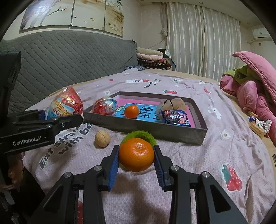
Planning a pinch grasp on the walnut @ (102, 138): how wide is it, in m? 0.032 m
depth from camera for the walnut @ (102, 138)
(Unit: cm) 19.5 cm
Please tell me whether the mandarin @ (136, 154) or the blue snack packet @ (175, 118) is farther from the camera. the blue snack packet
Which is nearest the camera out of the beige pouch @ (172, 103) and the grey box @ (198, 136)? the grey box
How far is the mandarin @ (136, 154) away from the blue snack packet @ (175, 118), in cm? 15.5 cm
